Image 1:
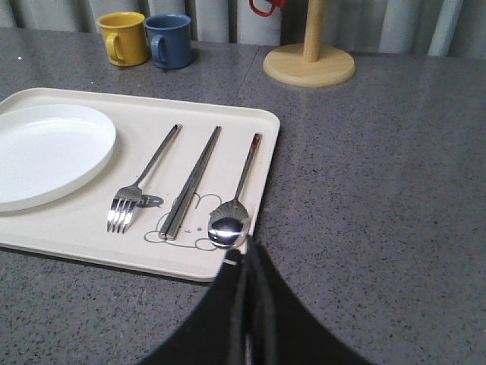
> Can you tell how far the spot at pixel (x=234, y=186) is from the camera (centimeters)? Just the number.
39.1
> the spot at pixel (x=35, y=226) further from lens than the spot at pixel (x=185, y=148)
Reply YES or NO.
NO
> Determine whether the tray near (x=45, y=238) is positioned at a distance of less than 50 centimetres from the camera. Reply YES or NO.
YES
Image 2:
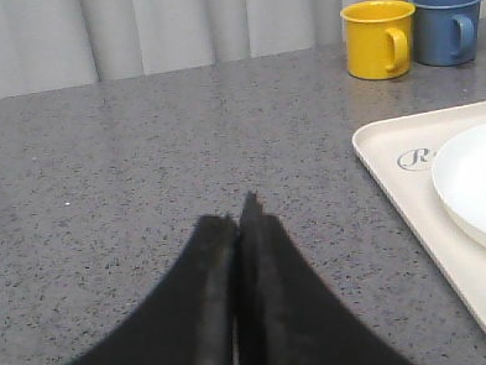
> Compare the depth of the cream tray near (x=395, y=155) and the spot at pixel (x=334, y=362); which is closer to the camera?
spot at pixel (x=334, y=362)
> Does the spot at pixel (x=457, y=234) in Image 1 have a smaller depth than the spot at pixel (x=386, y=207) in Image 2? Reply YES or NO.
YES
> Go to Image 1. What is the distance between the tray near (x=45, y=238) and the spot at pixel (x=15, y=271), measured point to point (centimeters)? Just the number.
3.6
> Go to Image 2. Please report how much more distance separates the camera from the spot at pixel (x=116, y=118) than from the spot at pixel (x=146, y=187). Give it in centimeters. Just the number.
13.8
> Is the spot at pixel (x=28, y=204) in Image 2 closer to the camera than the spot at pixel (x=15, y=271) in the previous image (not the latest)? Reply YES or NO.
NO
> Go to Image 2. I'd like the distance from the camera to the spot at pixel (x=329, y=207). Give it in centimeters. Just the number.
44.4
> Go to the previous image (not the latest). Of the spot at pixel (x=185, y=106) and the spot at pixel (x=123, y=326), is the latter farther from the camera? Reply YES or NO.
NO
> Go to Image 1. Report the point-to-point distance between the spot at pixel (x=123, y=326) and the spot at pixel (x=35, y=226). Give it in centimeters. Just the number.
14.4
